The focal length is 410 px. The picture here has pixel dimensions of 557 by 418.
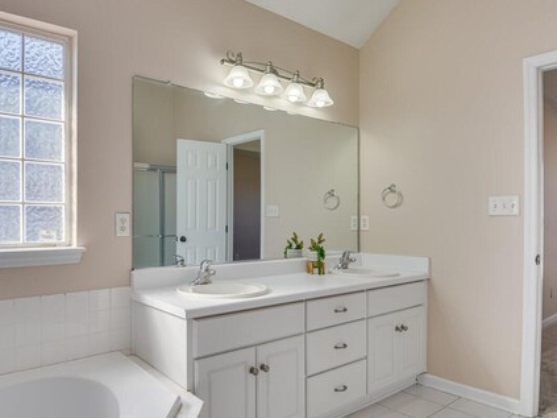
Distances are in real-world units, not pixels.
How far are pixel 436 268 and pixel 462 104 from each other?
1.06m

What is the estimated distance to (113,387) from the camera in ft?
4.99

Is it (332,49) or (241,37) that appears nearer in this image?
(241,37)

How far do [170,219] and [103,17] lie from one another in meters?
1.05

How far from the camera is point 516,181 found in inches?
101

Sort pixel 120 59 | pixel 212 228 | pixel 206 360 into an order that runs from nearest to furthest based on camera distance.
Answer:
pixel 206 360, pixel 120 59, pixel 212 228

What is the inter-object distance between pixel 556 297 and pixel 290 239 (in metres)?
3.62

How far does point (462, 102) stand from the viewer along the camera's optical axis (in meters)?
2.79

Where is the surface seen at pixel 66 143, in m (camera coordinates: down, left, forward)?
(-0.32, 1.01, 1.85)

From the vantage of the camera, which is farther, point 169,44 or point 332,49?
point 332,49

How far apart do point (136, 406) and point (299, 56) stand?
7.86 ft

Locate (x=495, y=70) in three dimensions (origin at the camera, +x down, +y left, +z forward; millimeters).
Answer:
(-818, -1269, 2671)

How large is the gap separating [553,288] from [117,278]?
4.67m

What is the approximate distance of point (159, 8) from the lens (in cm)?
214

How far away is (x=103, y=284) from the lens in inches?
74.6

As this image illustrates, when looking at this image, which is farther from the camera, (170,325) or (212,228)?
(212,228)

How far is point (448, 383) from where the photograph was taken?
110 inches

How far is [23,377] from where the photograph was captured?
1555mm

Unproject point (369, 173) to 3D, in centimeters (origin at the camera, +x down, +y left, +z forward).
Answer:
(-27, -68, 328)

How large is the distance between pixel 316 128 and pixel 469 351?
1.75m

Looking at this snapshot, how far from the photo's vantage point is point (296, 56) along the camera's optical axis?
287 cm

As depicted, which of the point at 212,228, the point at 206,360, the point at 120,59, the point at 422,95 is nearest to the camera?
the point at 206,360

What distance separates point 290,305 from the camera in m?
1.98
